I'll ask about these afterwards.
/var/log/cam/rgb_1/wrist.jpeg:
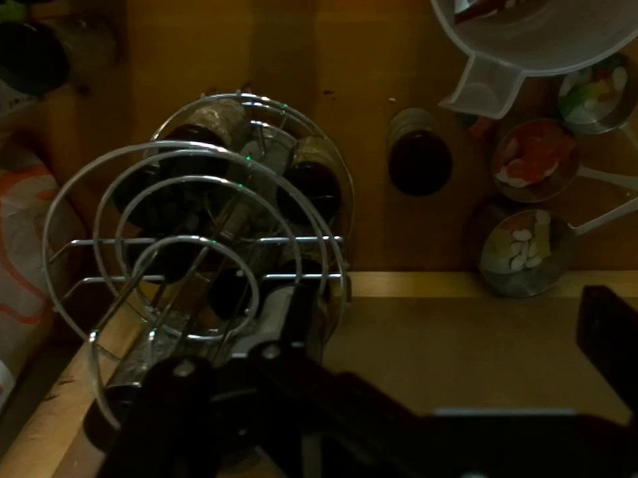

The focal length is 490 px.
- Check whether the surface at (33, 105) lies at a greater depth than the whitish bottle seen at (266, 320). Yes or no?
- yes
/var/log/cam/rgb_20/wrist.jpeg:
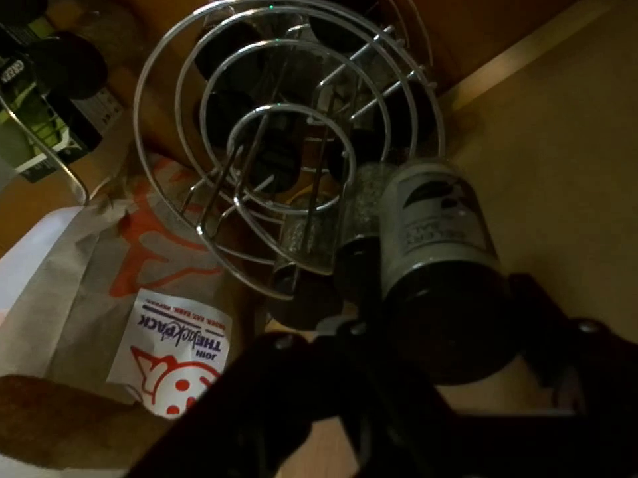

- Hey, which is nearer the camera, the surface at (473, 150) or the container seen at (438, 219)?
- the container seen at (438, 219)
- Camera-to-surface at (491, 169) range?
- ~12.8 inches
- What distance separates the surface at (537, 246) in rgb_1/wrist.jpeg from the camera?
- ~17.9 inches
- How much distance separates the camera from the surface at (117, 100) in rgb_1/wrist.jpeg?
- ~16.9 inches
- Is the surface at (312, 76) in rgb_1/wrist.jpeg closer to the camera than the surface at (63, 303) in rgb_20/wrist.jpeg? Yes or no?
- no
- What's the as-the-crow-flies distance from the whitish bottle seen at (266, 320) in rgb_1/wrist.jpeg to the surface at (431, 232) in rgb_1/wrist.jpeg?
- ~8.7 inches
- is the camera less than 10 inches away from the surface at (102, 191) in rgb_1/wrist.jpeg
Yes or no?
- no
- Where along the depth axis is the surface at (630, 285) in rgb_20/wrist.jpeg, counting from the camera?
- ~8.3 inches
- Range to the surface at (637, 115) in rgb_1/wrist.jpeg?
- ~15.4 inches
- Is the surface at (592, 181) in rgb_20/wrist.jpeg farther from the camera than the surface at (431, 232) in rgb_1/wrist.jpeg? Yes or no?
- no
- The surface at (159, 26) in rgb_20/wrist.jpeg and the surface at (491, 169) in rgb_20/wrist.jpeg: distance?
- ~11.7 inches
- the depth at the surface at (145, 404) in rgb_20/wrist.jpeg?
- ~12.7 inches
